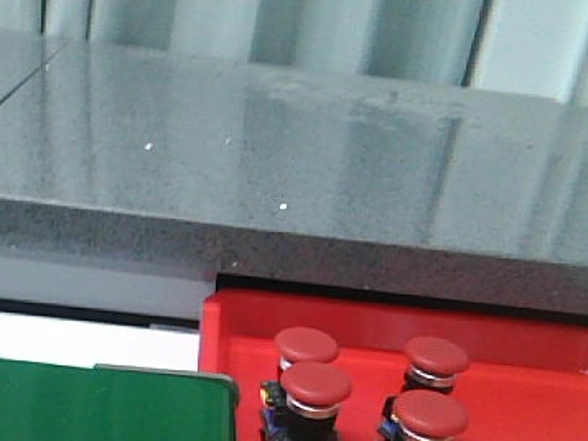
With the gripper opened to 6 cm, will the red-capped button at (x=318, y=384) fit between the fingers? (yes/no) Yes
Compute the depth of the red button at (x=300, y=343) in camera coordinates. Tell me briefly. The red button at (x=300, y=343) is at a depth of 46.6 cm.
